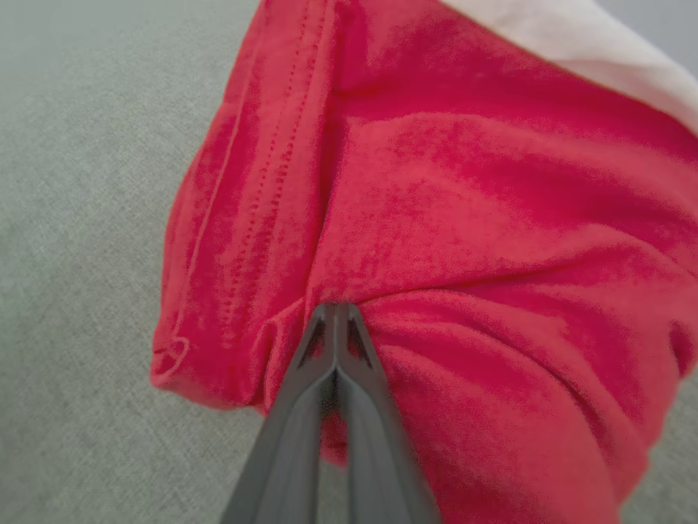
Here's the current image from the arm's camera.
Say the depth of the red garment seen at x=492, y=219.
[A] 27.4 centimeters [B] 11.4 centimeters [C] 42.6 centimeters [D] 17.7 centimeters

[B] 11.4 centimeters

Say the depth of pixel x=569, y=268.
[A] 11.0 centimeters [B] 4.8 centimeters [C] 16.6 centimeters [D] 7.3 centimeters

[A] 11.0 centimeters

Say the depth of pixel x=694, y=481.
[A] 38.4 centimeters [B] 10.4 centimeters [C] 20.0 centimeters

[B] 10.4 centimeters

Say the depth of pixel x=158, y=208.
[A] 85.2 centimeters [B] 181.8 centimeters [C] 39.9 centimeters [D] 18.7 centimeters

[D] 18.7 centimeters

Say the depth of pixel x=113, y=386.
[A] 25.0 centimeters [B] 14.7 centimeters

[B] 14.7 centimeters

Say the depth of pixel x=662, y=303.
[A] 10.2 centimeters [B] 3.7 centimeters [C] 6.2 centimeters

[A] 10.2 centimeters

